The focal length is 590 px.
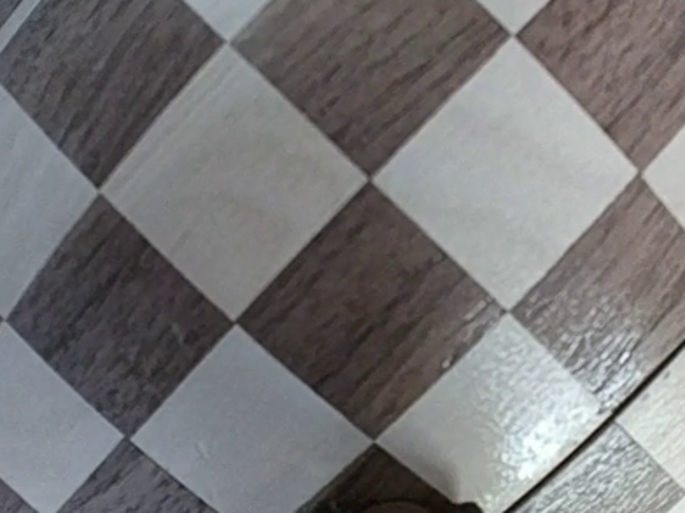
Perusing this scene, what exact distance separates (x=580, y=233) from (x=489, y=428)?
0.036m

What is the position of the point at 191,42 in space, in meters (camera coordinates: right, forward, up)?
(-0.023, 0.083, 0.032)

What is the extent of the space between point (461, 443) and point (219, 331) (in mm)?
44

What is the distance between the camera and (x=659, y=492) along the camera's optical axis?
97mm

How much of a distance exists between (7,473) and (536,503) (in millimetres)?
101

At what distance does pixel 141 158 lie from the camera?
87 millimetres

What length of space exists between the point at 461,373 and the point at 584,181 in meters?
0.036

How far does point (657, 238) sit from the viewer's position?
0.285ft

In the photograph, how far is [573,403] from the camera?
0.093 metres

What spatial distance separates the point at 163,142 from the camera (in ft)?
0.283

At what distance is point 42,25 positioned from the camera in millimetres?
83

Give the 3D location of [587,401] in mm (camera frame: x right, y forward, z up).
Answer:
(41, 93, -25)

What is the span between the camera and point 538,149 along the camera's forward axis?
0.278ft

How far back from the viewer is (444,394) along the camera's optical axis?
93mm

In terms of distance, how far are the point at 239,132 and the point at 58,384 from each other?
0.180ft

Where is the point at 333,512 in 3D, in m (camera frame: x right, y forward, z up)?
(-0.002, 0.091, -0.042)

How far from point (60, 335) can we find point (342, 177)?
5.5cm

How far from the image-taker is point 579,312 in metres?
0.090
